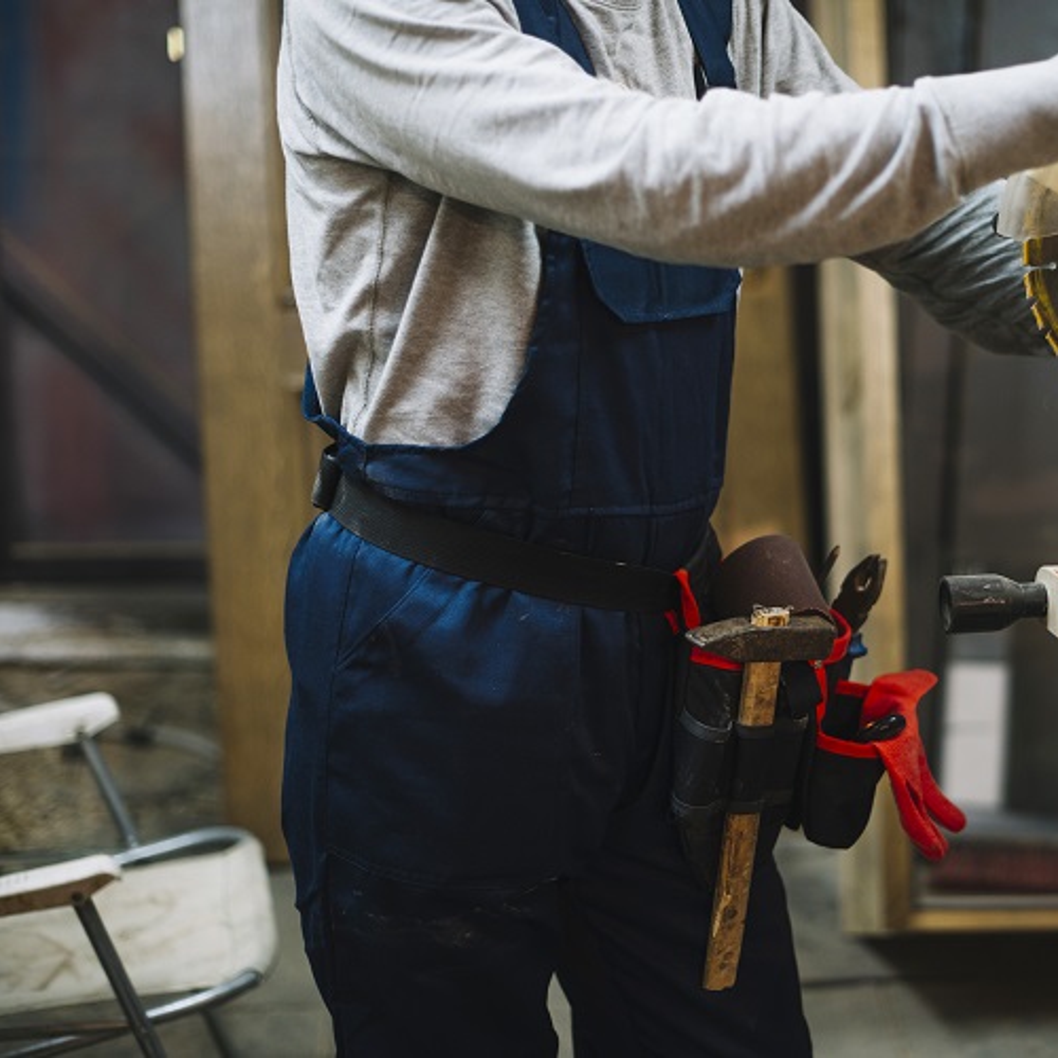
From where the picture was taken, the black tool pouch @ (731, 745) is about 1.9m away.
Looking through the camera, the red work glove is about 1.9m away.
The depth of the hammer is 1.9m.
The straight-line distance between the red work glove @ (910, 762) and the point at (396, 282) is 0.6m.
The distance between the lens and the point at (530, 525) is 1.8m.
Relative to the camera, the point at (714, 665) sits at a depth of 1.9m.
From the viewpoint of this photo, the point at (396, 282) is 1.8m away.
Measured from the camera, the point at (720, 803) is 1.9m away.
